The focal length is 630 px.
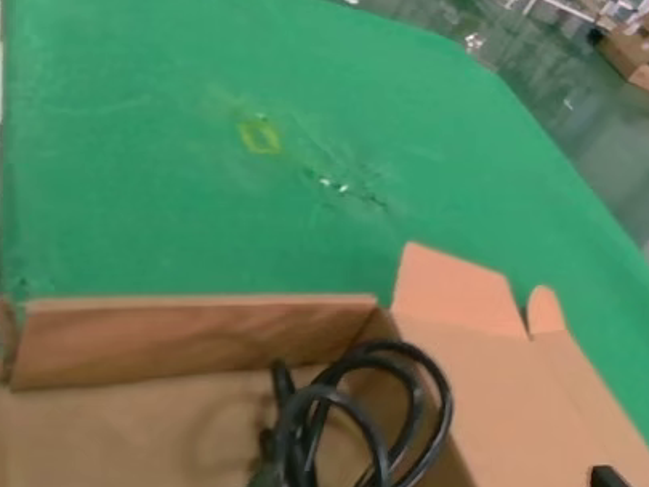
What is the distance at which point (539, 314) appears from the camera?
1.573ft

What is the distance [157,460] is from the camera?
0.945ft

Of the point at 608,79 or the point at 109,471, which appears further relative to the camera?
the point at 608,79

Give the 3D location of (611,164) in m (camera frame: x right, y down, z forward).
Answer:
(1.466, -0.407, 3.075)

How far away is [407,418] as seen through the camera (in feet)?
0.98

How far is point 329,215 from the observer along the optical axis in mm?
469

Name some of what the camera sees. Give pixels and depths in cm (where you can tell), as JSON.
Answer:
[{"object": "box floor", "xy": [117, 415], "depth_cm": 29.4}, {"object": "cord", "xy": [356, 450]}]

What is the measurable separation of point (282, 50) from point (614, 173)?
9.222ft

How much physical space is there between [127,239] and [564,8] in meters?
5.02

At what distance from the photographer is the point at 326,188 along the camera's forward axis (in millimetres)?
491

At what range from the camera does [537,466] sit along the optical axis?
0.35 metres

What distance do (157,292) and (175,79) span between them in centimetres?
21.8

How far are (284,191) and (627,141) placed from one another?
347.7 centimetres

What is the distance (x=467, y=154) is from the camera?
63.6cm

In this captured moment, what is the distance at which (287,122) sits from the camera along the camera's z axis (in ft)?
1.75

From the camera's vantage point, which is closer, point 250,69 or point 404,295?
point 404,295

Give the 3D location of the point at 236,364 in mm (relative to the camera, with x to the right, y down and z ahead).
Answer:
(-45, 63, 332)

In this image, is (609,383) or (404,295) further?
(609,383)
